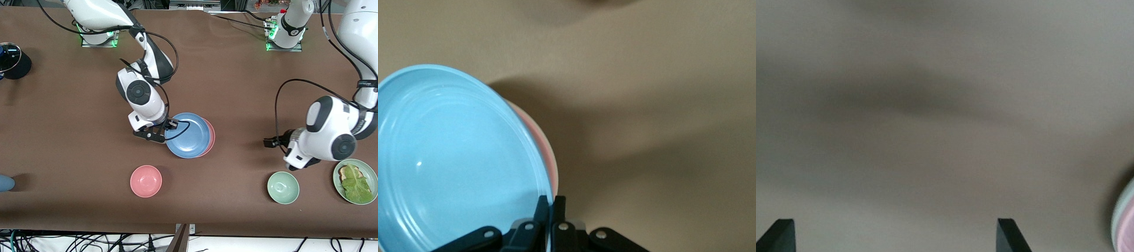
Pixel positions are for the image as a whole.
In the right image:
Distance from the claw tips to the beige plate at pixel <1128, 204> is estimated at 27.0 cm.
